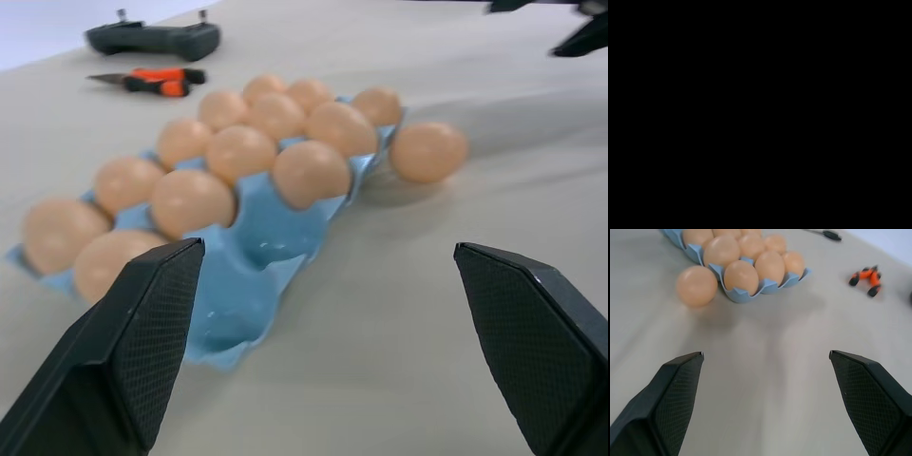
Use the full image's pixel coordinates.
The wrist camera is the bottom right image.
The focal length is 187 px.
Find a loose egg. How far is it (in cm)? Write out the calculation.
Pixel: (696, 286)
Edge pixels: (679, 297), (713, 276)
Size in the image = √((713 - 679)² + (297 - 276)²) = 40 px
Physical size ≈ 4.3 cm
Depth = focal length · physical size / size in the image = 187 · 4.3 / 40 = 20.1 cm
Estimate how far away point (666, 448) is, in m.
0.062
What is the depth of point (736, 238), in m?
0.264
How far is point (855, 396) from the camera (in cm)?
7.8
